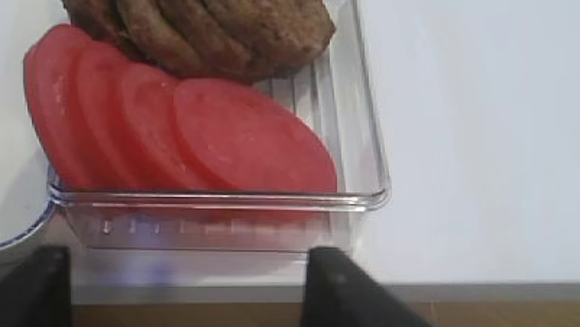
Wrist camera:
Prompt: The distance from the gripper fingertips to the red tomato slice located at x=245, y=142 is what?
(A) 295 mm
(B) 185 mm
Response: B

